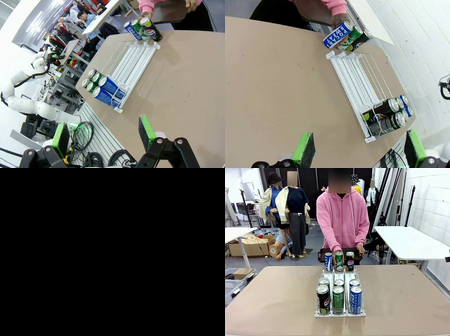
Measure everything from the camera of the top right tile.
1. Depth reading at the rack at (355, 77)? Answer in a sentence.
By my estimate, the rack at (355, 77) is 76.5 cm from the camera.
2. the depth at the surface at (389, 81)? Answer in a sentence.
In this image, the depth of the surface at (389, 81) is roughly 105.6 cm.
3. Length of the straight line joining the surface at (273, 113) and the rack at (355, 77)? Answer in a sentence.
Measured in 3D, the distance from the surface at (273, 113) to the rack at (355, 77) is 44.4 cm.
